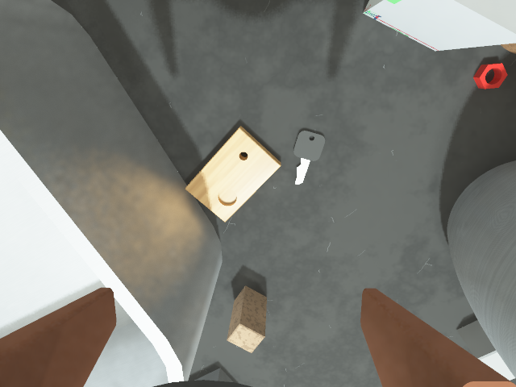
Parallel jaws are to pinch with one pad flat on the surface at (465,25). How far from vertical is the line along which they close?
90 degrees.

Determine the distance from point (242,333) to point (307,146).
16.0 cm.

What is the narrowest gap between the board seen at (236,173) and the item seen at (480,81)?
15.2 cm.

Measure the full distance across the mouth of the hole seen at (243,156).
0.7 cm.

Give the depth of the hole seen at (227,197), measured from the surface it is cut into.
0.4 cm.

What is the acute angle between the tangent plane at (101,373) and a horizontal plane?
90 degrees.

